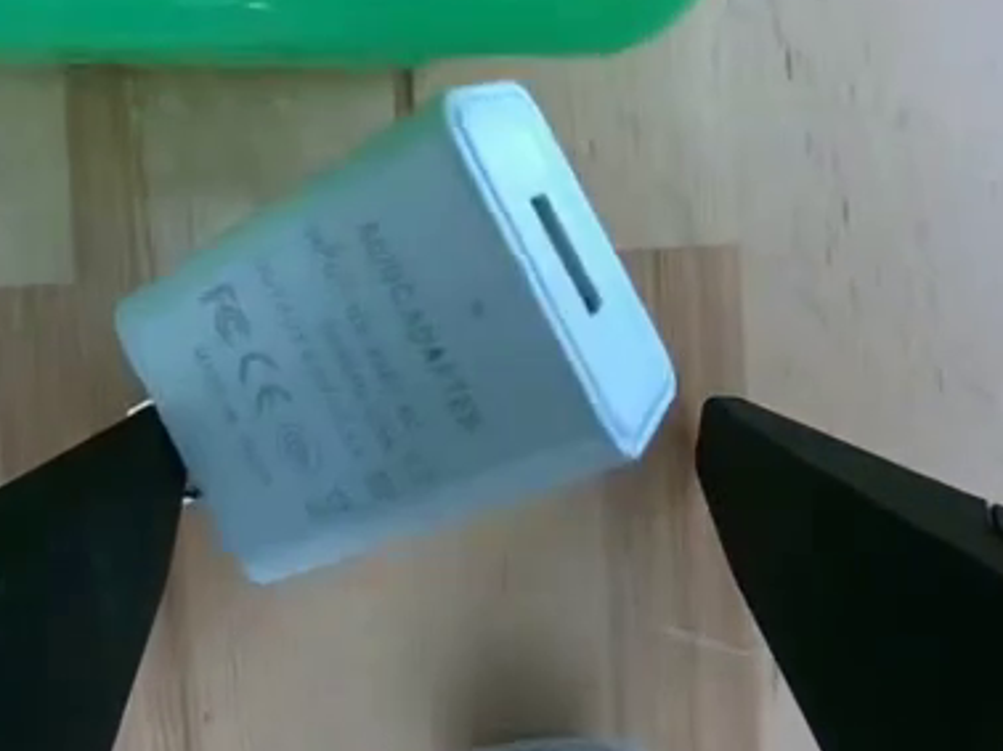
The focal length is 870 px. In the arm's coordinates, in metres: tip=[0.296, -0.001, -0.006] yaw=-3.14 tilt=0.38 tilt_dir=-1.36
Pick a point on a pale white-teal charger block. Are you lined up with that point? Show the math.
Pale white-teal charger block: at (391, 338)
Spot straight below the gripper: (465, 451)
Offset right in the image ~ -0.008 m
Offset up in the image ~ 0.015 m
Image right, in the arm's axes = (cos(yaw), sin(yaw)) = (cos(-3.14), sin(-3.14)) = (-1.000, -0.002)
Image up, in the arm's axes = (-sin(yaw), cos(yaw)) = (0.002, -1.000)
Move = offset right * image right + offset up * image up = -0.008 * (-1.000, -0.002) + 0.015 * (0.002, -1.000) = (0.008, -0.015) m
Target = tip + move = (0.296, -0.001) + (0.008, -0.015) = (0.304, -0.016) m
Length of the move = sqrt(0.008**2 + (-0.015)**2) = 0.017 m
Lined up (within 0.02 m)? 0.017 < 0.02, so yes
